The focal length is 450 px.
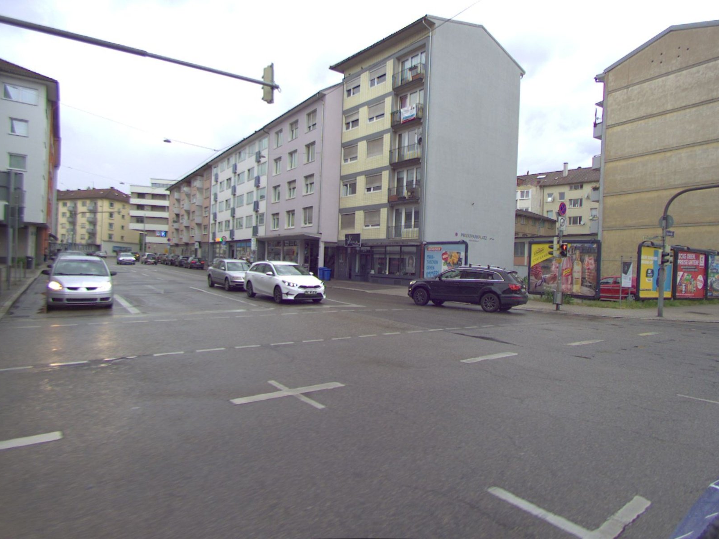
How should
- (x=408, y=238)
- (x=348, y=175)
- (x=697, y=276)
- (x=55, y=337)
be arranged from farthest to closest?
(x=348, y=175) > (x=408, y=238) > (x=697, y=276) > (x=55, y=337)

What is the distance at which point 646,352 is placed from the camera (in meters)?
8.82

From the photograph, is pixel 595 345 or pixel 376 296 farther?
pixel 376 296

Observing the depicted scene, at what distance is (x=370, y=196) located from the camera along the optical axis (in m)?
35.4

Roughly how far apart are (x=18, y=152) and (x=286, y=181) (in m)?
22.9

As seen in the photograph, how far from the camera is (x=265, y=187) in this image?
49.0 metres

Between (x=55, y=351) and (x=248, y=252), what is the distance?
4697 centimetres

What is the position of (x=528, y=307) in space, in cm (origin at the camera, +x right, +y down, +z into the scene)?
(784, 167, 2066)

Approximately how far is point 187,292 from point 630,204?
3399cm

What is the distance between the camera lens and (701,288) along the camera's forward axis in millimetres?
25622

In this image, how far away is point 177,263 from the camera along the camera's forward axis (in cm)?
5974

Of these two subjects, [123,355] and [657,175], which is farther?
[657,175]

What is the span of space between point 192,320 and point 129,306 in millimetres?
4395

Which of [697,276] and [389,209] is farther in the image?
[389,209]

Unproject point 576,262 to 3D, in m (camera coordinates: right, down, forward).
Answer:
(11.05, -0.34, 22.53)

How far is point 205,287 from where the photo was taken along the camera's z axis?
2394cm

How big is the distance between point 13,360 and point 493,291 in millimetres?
14716

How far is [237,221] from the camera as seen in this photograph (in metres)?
56.3

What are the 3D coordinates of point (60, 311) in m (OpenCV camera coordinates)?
(-8.72, 1.16, 13.15)

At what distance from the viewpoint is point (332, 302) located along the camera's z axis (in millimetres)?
17402

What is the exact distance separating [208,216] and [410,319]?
198 ft

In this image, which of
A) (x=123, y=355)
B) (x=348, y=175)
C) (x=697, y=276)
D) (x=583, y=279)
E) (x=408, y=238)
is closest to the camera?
(x=123, y=355)

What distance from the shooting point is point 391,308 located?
1661cm
